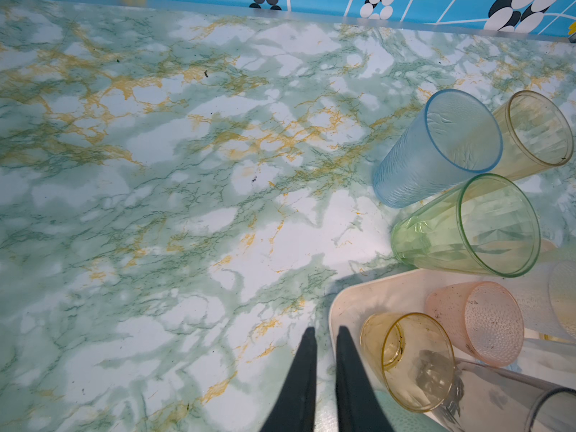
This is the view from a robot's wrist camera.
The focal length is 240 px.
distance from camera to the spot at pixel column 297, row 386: 0.068 metres.
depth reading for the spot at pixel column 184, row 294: 0.284 metres.
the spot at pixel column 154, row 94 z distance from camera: 0.330 metres.
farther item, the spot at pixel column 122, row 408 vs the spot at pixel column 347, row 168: The spot at pixel column 347, row 168.
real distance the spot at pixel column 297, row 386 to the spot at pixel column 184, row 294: 0.245 metres.
